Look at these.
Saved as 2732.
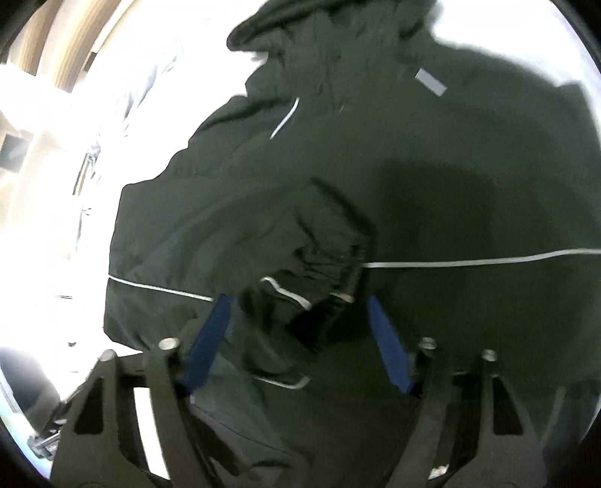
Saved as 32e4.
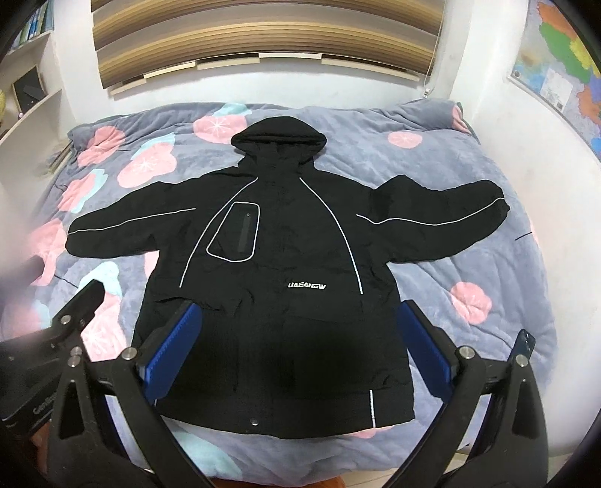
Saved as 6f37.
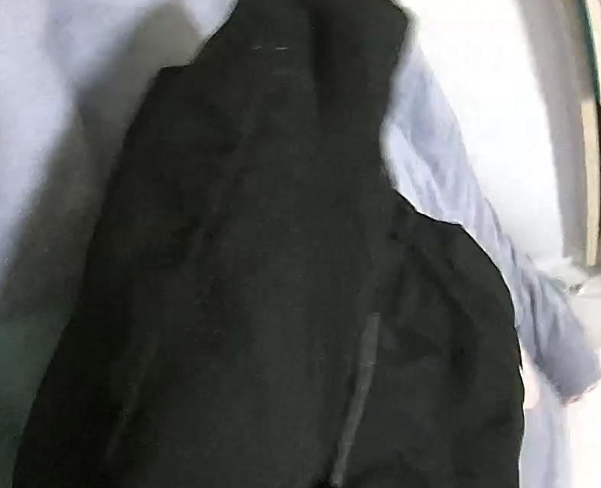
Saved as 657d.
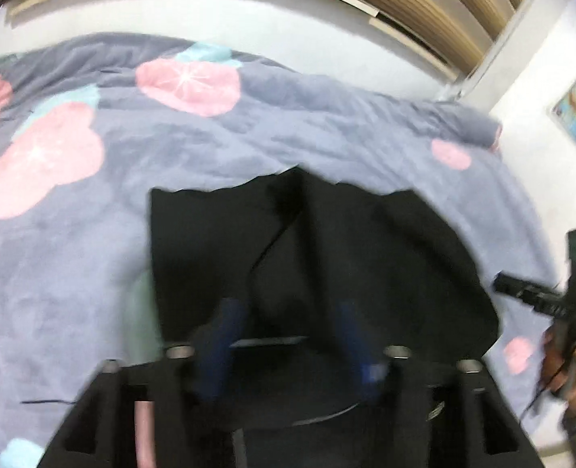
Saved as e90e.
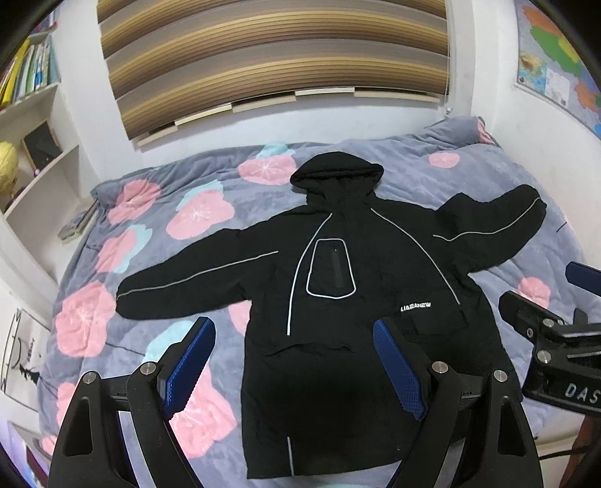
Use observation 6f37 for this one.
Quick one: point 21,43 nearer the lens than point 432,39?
Yes.
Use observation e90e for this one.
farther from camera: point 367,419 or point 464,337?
Looks like point 464,337.
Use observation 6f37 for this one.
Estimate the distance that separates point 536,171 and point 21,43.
Close to 80.0 cm.
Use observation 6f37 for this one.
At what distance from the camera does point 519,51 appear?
It's 56.1 cm away.
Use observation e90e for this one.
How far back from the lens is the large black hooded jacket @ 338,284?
Approximately 48.4 cm.
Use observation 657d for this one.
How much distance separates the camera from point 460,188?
It's 52.3 cm away.
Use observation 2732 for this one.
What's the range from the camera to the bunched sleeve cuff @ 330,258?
It's roughly 13.9 cm from the lens.
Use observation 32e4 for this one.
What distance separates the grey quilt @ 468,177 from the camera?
Roughly 52.4 cm from the viewpoint.
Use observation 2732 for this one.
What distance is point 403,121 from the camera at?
Depth: 13.2 cm.
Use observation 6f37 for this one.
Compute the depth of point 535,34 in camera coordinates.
Estimated at 53.1 cm.
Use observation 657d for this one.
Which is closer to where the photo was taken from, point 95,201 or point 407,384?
Looks like point 407,384.
